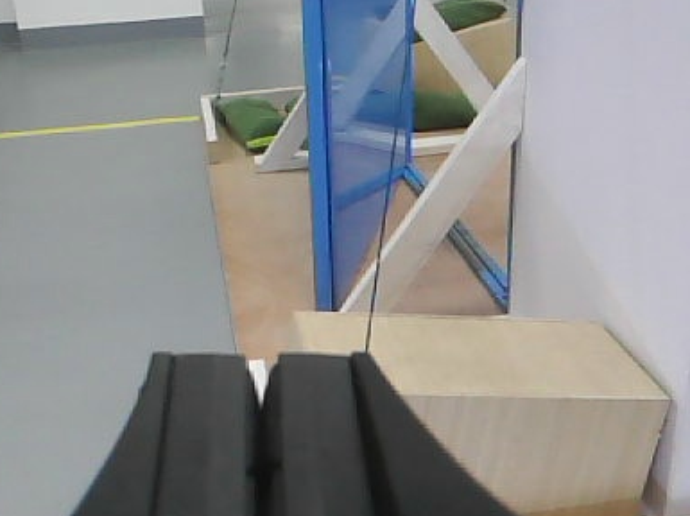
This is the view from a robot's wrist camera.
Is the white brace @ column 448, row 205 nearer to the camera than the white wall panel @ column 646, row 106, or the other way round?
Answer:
The white wall panel
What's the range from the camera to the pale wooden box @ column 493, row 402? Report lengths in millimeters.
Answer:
1235 millimeters
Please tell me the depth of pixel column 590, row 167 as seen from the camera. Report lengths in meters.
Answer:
1.449 meters
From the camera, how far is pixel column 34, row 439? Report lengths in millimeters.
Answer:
1649 millimeters
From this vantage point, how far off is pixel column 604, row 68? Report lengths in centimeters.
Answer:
135.8 centimeters
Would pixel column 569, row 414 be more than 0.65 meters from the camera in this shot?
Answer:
Yes
